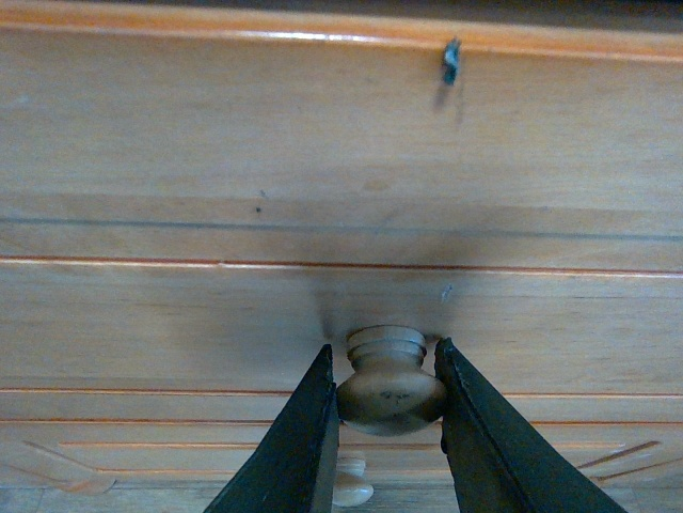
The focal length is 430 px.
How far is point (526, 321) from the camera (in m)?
0.090
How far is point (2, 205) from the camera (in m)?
0.061
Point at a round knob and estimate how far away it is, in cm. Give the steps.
Pixel: (392, 392)
Opposite edges: (392, 325), (392, 435)
Size in the image = 435 - 325 = 110 px
Physical size ≈ 2.3 cm
Distance from the camera = focal length * physical size / size in the image = 430 * 2.3 / 110 = 9.0 cm
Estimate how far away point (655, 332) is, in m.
0.094
